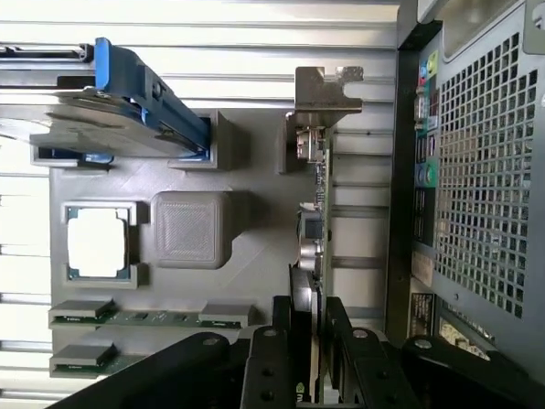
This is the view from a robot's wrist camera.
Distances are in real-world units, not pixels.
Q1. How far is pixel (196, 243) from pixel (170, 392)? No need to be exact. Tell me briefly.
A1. Best guess: 56 millimeters.

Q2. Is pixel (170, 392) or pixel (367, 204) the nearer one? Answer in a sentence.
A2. Pixel (170, 392) is nearer.

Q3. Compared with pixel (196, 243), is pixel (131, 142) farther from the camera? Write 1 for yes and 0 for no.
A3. 1

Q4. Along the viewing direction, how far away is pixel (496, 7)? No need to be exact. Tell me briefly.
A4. 197 millimeters from the camera.

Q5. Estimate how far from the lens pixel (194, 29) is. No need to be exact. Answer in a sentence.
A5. The depth is 279 millimeters.

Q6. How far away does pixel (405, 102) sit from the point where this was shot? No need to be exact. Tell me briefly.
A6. About 251 millimeters.

